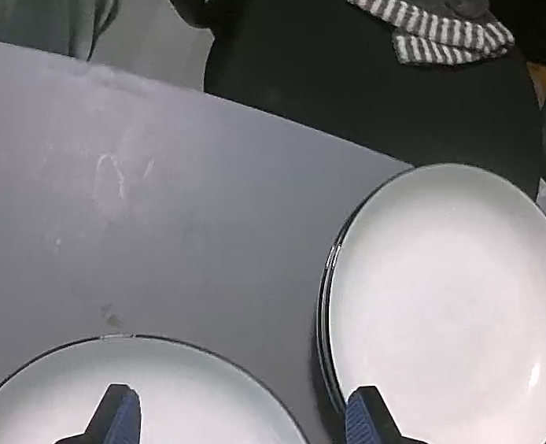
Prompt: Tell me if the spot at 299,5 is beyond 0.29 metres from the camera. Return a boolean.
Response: true

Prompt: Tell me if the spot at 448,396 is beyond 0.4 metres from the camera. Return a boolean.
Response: false

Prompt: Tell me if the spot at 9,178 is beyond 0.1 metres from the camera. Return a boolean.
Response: true

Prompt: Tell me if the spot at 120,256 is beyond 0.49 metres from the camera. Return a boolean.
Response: false

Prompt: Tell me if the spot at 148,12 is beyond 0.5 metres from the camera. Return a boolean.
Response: true

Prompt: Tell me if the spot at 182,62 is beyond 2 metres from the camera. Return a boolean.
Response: false

